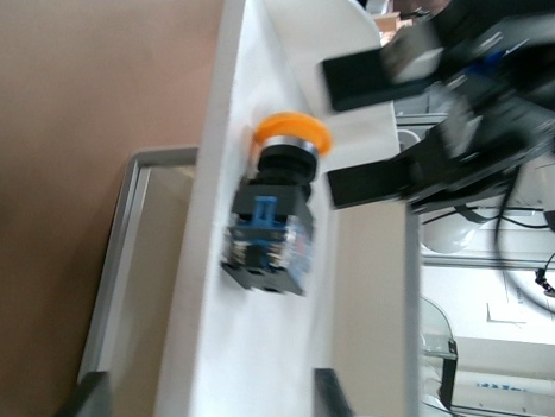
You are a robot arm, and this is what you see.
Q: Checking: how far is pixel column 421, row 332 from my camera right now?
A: 34.0 centimeters from the camera.
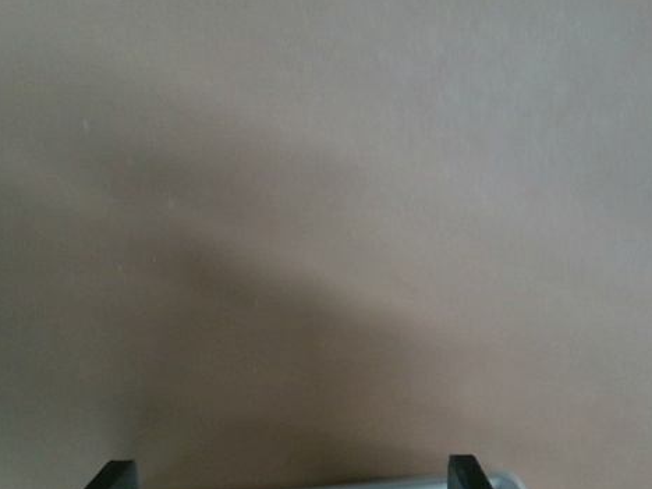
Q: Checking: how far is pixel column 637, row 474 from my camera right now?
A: 36.2 centimeters from the camera.
